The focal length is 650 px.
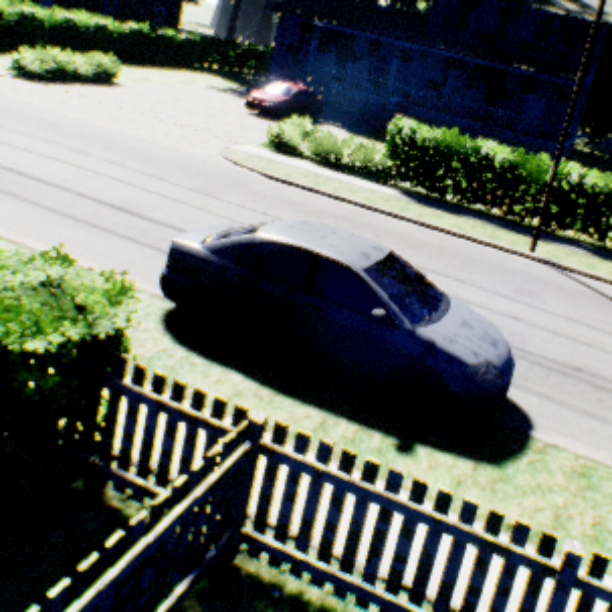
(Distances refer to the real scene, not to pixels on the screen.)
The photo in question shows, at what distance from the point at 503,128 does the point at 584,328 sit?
83.8ft

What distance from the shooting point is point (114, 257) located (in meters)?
11.4

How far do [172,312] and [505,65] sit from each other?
2737 centimetres

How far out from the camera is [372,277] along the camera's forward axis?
832 centimetres

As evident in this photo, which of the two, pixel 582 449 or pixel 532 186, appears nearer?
pixel 582 449

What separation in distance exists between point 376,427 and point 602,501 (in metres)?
2.62

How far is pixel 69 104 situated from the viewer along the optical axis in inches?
898

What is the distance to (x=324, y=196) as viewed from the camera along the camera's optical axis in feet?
59.3

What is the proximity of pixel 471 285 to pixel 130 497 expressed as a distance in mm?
8781

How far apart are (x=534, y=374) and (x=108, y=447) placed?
6.42m

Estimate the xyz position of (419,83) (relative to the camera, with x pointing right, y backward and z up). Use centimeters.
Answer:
(701, -3797, 1382)

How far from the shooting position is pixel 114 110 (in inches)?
932

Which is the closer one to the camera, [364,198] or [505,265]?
[505,265]

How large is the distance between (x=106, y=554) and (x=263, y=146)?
19340 millimetres

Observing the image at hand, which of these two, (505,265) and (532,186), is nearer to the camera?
(505,265)

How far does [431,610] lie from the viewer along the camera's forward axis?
17.4 feet

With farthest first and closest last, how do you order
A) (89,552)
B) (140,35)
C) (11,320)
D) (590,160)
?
(590,160), (140,35), (89,552), (11,320)

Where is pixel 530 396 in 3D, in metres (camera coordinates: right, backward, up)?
(3.27, -9.35, -1.28)

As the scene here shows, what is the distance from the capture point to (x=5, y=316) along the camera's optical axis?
5379 mm

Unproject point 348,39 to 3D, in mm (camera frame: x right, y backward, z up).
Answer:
(2659, -39088, 17028)

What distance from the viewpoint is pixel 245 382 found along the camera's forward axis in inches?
325

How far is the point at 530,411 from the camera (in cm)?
898

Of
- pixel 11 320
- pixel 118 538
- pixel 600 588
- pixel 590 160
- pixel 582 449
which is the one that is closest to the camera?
pixel 118 538
